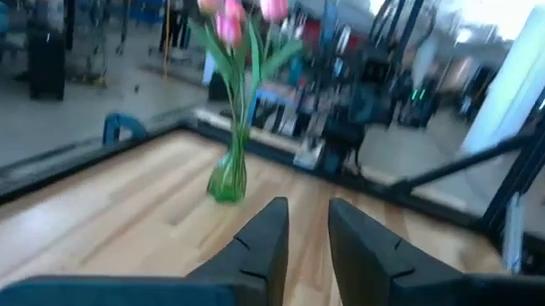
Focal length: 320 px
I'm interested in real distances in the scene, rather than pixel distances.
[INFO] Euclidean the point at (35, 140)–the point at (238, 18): 246.9 cm
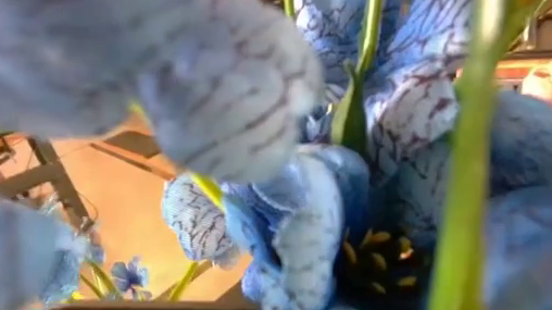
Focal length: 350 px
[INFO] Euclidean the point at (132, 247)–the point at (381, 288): 257.9 cm
